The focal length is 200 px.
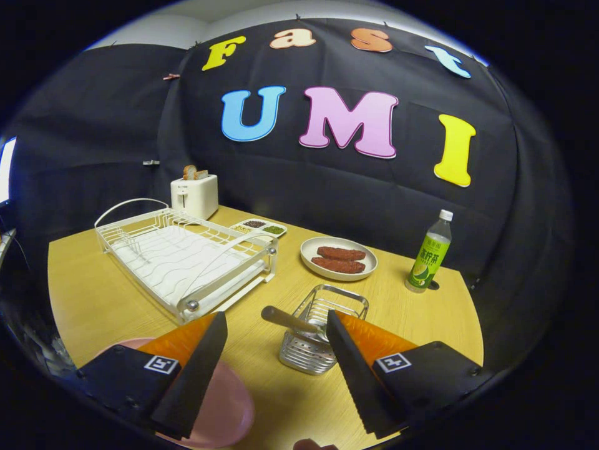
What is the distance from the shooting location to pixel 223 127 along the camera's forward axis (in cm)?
76.8

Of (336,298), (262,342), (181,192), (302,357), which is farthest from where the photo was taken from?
(181,192)

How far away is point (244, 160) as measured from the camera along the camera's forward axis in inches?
30.76

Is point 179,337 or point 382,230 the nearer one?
point 179,337

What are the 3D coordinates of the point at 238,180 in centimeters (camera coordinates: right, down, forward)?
(-25.3, -21.8, 81.6)

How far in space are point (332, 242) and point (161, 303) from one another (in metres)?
0.45

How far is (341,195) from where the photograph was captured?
2.286ft

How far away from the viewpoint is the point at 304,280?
41.2 cm

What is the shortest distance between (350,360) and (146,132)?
130.0 cm

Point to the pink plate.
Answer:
[225,406]

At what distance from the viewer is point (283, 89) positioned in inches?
25.09

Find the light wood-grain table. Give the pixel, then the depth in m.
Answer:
[125, 300], 0.240 m

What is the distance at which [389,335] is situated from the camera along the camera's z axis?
9.5 centimetres

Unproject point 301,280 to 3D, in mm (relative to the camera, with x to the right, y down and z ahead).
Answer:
(5, 131, 411)

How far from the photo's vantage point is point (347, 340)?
0.10 metres

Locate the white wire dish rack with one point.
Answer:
(185, 259)

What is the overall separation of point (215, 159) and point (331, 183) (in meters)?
0.53

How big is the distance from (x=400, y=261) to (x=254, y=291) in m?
0.42

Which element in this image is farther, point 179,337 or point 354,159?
point 354,159

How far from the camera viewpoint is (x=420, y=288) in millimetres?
381
